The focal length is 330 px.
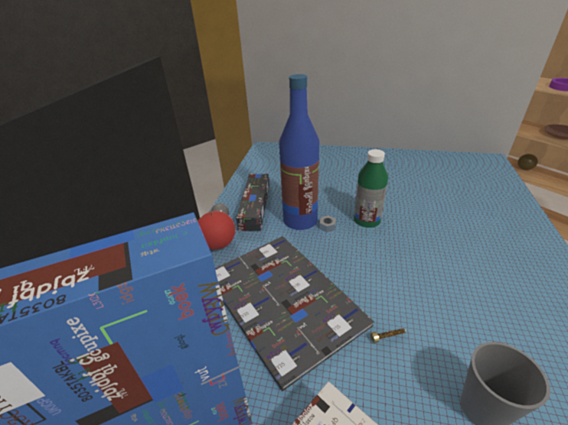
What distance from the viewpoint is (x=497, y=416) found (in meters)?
0.351

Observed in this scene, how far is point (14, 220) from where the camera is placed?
591 mm

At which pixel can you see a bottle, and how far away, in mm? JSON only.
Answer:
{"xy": [370, 191], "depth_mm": 634}

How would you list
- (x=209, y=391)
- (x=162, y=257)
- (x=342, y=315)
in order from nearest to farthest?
1. (x=162, y=257)
2. (x=209, y=391)
3. (x=342, y=315)

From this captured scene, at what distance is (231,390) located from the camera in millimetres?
335

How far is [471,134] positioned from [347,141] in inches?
13.18

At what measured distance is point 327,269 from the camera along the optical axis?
0.598m

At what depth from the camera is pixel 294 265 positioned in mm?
593

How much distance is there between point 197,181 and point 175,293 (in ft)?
8.223

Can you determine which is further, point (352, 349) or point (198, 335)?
point (352, 349)

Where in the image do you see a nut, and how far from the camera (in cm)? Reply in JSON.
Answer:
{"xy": [328, 224], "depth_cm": 67.5}

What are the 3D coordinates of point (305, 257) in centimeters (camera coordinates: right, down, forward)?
(3.9, 8.4, 61.0)

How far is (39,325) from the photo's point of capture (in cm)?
19.7

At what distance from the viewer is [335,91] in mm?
913

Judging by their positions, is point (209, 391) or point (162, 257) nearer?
point (162, 257)

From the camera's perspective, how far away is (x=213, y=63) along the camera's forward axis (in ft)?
5.332

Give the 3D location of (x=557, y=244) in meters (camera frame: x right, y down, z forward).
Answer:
(0.520, 0.061, 0.626)

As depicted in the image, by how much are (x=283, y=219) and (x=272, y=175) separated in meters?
0.208

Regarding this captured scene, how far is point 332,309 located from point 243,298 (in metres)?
0.147

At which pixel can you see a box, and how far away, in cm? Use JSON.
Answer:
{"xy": [253, 202], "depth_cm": 71.5}
